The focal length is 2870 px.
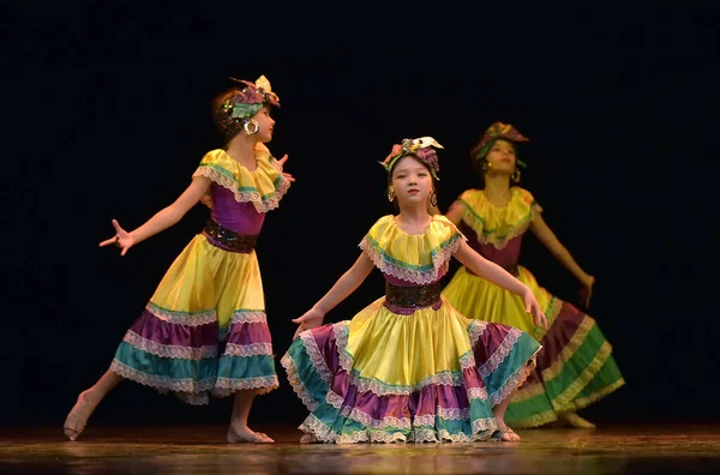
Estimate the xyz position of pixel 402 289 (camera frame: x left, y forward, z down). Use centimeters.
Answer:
(-16, 1066, 19)

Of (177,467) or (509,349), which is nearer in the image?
(177,467)

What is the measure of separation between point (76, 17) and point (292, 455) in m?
4.97

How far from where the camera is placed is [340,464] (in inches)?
326

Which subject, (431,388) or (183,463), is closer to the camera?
(183,463)

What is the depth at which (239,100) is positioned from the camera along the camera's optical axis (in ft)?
37.3

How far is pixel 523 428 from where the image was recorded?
12750mm

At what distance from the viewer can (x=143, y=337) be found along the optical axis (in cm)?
1082

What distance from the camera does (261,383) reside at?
10766mm

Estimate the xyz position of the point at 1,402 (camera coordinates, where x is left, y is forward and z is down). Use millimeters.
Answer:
(1726, 13852, 795)

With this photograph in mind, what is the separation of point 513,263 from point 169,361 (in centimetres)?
283

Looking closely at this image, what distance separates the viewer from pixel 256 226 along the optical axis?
36.8ft

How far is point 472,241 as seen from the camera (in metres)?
13.3

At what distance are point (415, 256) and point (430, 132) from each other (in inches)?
148

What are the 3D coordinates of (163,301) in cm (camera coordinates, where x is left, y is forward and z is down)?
(75, 1093, 24)

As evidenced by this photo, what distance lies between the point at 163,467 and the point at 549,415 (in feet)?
16.1

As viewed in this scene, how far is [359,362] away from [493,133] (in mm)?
3039

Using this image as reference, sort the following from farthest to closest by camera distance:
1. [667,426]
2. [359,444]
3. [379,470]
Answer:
1. [667,426]
2. [359,444]
3. [379,470]

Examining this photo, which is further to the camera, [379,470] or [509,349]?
[509,349]

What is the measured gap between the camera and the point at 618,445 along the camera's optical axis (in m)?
9.81

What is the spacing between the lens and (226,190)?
36.3 feet

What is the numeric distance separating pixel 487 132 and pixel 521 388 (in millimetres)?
1270

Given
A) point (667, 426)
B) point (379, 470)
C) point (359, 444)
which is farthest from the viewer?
point (667, 426)
